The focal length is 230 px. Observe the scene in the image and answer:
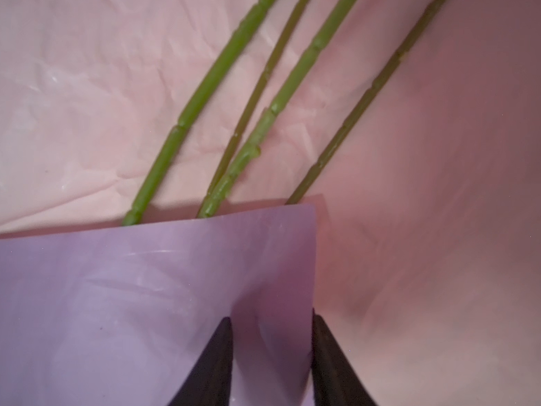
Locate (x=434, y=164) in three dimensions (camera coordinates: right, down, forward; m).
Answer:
(0.071, -0.016, 0.100)

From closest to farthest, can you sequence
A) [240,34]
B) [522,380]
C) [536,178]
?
[240,34]
[536,178]
[522,380]

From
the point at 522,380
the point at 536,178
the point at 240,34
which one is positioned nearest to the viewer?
the point at 240,34

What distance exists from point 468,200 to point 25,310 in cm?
19.3

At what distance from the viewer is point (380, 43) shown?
0.089 m

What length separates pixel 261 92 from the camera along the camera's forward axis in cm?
8.9

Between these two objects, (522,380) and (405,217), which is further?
(522,380)

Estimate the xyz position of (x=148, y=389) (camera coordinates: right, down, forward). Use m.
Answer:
(-0.052, 0.074, 0.101)

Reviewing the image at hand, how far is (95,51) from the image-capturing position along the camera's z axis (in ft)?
0.273

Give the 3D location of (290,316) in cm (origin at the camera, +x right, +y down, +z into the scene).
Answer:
(0.8, 4.2, 9.4)

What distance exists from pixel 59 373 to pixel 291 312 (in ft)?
0.328

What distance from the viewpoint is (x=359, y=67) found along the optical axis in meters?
0.090

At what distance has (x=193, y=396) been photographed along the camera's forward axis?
61mm

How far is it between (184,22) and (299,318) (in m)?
0.114

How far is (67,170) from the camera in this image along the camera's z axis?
0.297ft

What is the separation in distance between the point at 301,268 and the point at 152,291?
2.36 inches

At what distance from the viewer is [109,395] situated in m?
0.102

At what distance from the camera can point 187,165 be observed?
3.66 inches

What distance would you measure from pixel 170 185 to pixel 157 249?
0.93 inches

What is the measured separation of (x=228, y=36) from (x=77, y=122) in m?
0.065

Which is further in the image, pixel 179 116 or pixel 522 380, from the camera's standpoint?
pixel 522 380

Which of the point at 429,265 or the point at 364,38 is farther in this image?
the point at 429,265

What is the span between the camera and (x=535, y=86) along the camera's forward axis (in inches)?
3.81
